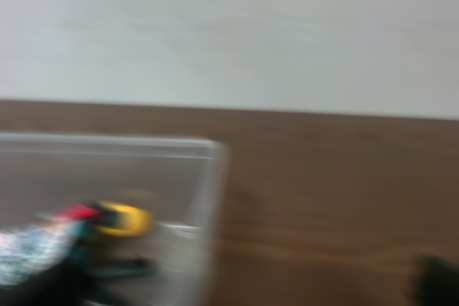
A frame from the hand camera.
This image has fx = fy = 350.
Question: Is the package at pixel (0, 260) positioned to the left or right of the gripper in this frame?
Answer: left

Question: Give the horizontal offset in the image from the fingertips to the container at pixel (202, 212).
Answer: left: 3.1 centimetres

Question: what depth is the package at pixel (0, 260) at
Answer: 26.3 centimetres

